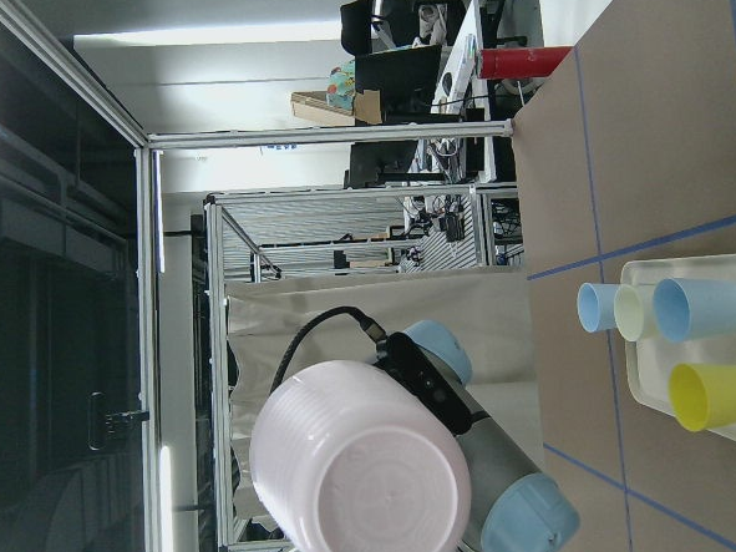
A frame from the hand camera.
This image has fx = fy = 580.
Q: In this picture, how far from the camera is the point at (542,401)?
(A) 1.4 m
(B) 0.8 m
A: A
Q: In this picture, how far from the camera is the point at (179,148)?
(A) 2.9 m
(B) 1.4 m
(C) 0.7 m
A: B
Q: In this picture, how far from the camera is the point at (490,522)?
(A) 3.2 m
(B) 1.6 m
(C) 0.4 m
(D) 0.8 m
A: C
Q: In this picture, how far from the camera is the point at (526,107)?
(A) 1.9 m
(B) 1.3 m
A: B
